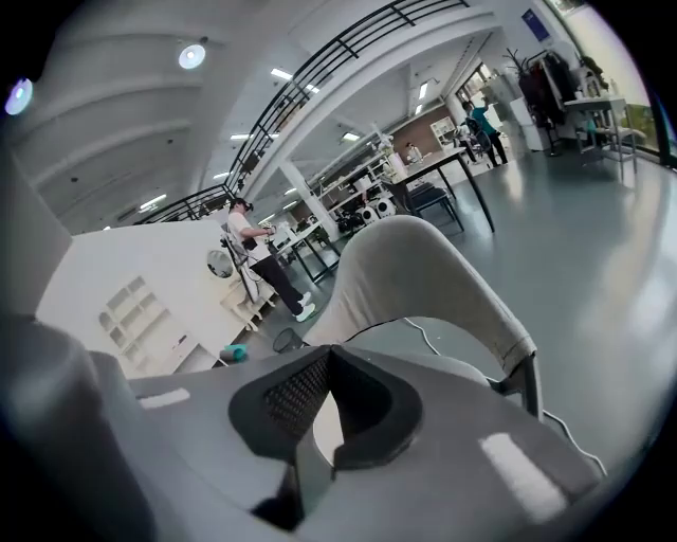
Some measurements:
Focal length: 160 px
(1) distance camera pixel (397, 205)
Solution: Pixel (397, 205) lies at roughly 3.09 metres from the camera.
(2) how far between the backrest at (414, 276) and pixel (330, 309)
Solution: Straight-line distance, the backrest at (414, 276) to pixel (330, 309): 0.24 metres.
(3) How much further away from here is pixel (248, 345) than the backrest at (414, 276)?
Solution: Taking the backrest at (414, 276) as the reference, pixel (248, 345) is farther away by 1.75 metres.
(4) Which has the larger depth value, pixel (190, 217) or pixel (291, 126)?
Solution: Ranking pixel (190, 217) and pixel (291, 126) by depth, the farther comes out as pixel (190, 217).
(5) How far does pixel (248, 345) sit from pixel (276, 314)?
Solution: The estimated distance from pixel (248, 345) to pixel (276, 314) is 0.65 metres.
